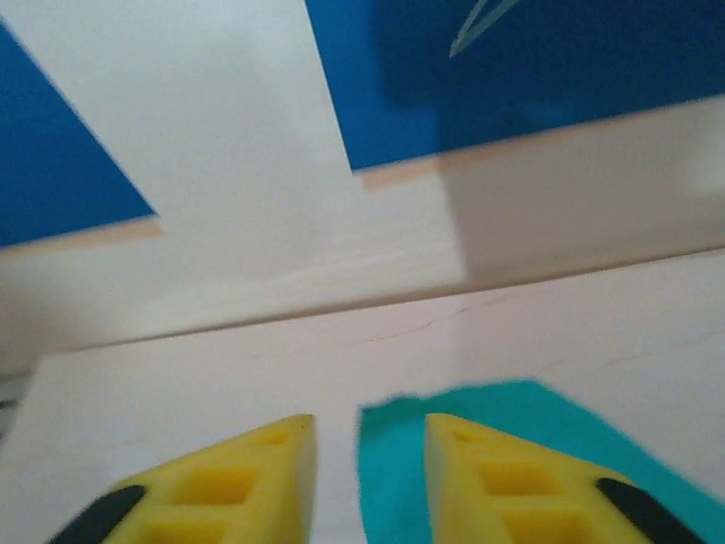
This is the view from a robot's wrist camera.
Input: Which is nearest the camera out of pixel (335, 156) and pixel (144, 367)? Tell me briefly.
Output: Pixel (335, 156) is the nearer one.
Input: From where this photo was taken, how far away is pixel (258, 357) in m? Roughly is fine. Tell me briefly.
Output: About 0.34 m.
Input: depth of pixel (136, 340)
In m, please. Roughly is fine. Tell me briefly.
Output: Depth: 0.38 m.
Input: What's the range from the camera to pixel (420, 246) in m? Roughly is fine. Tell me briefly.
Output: Depth: 0.31 m.
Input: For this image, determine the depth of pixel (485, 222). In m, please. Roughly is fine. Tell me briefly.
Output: Its depth is about 0.30 m.
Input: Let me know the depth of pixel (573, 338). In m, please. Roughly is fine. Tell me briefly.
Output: Maybe 0.31 m.
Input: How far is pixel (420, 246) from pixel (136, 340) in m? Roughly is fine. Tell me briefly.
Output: I'd say 0.25 m.
